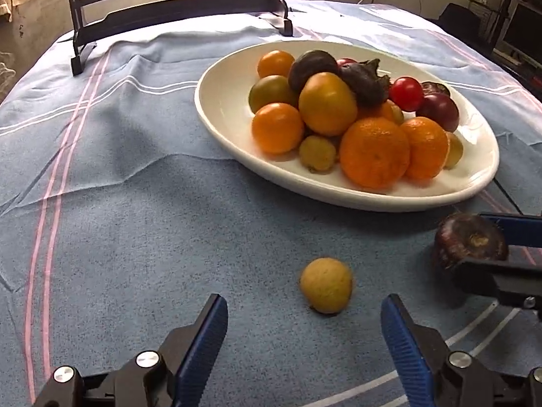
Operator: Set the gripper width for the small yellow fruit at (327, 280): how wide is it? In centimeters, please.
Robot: 2.4 centimeters
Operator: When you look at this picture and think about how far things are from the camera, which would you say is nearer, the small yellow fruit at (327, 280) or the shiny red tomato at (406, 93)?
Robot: the small yellow fruit
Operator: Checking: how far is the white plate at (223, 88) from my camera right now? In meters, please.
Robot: 0.234 meters
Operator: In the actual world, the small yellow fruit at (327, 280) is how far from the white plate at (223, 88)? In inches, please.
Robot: 7.5 inches
